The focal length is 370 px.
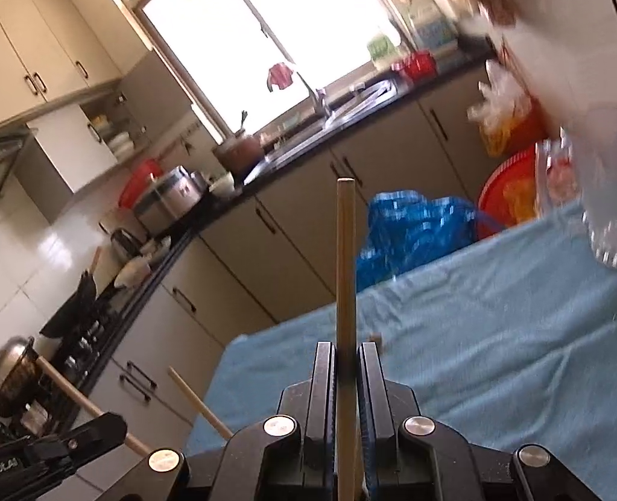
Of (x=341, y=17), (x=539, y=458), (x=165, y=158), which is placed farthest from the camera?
(x=165, y=158)

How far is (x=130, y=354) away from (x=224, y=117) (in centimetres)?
140.6

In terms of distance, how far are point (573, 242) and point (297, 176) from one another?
3.794 ft

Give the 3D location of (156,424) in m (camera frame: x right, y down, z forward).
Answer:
(-0.506, 0.558, 1.043)

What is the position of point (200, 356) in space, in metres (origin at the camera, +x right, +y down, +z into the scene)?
(-0.422, 0.406, 1.351)

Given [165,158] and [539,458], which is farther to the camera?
[165,158]

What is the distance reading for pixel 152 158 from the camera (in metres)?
1.98

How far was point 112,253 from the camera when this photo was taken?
5.752 feet

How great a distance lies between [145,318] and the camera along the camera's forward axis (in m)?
1.21

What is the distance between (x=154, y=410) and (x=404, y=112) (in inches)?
52.22

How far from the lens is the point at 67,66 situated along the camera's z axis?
1446 mm

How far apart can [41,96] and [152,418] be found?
4.742ft

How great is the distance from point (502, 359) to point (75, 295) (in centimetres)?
133.3

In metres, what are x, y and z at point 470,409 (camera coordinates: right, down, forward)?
(0.144, 0.144, 0.290)

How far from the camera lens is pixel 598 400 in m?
0.21

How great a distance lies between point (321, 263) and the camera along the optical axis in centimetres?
161.9

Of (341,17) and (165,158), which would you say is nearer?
(341,17)

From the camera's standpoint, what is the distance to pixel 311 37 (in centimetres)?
167.5

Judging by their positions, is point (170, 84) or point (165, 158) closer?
point (170, 84)

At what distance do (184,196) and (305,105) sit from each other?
2.635 ft

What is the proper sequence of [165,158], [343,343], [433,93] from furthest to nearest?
[165,158]
[433,93]
[343,343]

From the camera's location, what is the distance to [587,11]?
1.233 ft

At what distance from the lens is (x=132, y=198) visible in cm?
181.7
